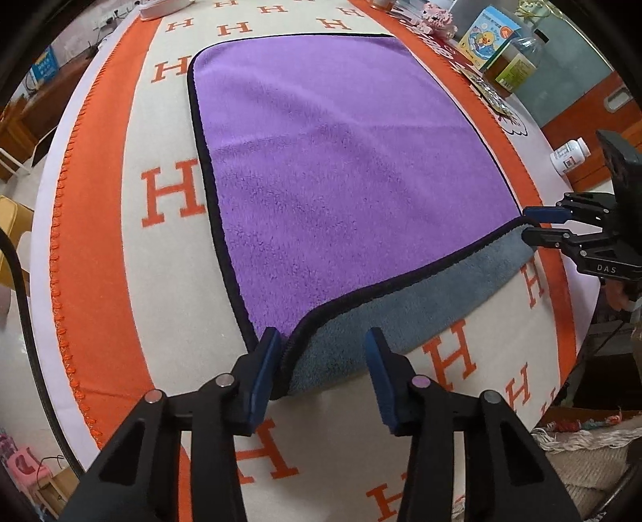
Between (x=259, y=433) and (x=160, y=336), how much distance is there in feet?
0.263

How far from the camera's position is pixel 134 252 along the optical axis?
4.84 inches

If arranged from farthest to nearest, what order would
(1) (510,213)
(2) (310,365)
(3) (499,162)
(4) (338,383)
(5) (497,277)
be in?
(3) (499,162) → (1) (510,213) → (5) (497,277) → (4) (338,383) → (2) (310,365)

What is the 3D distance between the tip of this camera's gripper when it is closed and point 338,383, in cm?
3.2

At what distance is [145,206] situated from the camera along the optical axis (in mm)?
130

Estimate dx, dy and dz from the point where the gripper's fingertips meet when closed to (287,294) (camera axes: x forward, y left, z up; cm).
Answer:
(0.5, 1.7, 2.3)

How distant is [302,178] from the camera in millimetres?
152

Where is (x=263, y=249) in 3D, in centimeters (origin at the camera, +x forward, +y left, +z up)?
(13.8, 3.2, 1.3)

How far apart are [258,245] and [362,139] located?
0.115m

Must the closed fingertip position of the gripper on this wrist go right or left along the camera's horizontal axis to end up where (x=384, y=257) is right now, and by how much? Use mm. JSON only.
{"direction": "right", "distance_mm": 41}

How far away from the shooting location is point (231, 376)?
7.8cm

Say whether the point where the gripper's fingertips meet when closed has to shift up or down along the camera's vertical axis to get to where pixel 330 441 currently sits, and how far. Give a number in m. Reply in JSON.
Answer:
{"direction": "down", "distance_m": 0.068}

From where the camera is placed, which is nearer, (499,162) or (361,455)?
(361,455)

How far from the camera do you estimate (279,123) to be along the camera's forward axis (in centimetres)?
15.8

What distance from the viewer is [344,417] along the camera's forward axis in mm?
130

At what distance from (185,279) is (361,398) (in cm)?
12.6

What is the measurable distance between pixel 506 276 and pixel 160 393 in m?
0.237

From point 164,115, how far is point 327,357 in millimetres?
220

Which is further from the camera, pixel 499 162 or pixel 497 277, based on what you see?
pixel 499 162

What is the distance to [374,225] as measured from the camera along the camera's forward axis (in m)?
0.156

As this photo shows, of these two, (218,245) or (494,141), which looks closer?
(218,245)

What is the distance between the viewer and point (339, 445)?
12.6cm

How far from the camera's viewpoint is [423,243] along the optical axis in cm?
16.1

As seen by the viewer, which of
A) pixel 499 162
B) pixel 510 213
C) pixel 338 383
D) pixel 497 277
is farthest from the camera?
pixel 499 162

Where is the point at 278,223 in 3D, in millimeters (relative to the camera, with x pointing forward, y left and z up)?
(143, 24, 29)

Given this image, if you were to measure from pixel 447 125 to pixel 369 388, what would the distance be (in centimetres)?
25.8

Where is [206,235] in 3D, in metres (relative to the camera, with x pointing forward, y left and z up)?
(0.136, 0.068, 0.022)
